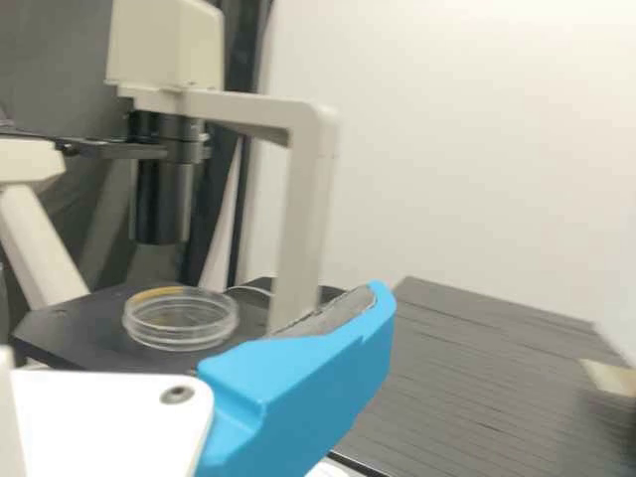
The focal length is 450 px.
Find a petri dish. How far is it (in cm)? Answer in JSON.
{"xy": [171, 318], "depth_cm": 40.0}
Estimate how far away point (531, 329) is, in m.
0.605
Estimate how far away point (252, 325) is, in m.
0.420
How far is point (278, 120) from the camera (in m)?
0.299
